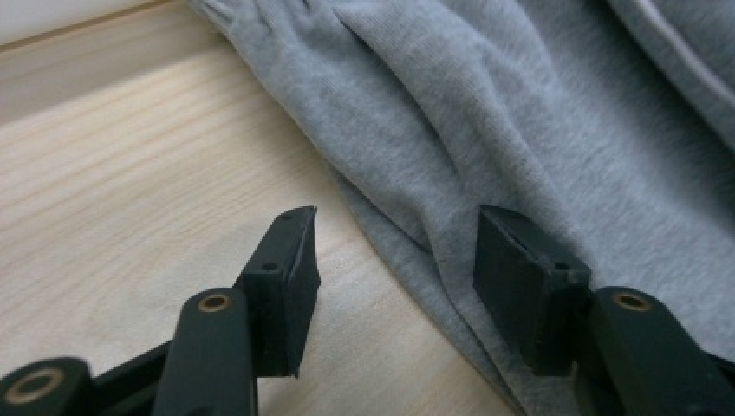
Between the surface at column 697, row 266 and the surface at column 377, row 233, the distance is 0.08 m.
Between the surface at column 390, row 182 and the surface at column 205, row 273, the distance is 0.06 m.
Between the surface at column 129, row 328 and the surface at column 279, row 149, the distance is 0.07 m.
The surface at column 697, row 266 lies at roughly 0.10 m from the camera.
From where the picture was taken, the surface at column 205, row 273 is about 0.11 m away.
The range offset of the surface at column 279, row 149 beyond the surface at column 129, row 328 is 0.03 m.
